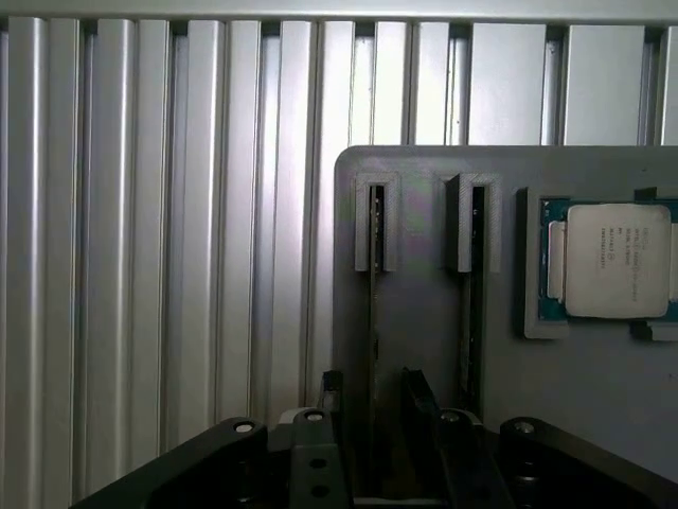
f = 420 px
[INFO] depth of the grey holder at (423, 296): 16.9 centimetres
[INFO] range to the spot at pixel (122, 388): 18.4 centimetres
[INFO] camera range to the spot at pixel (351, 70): 17.6 centimetres
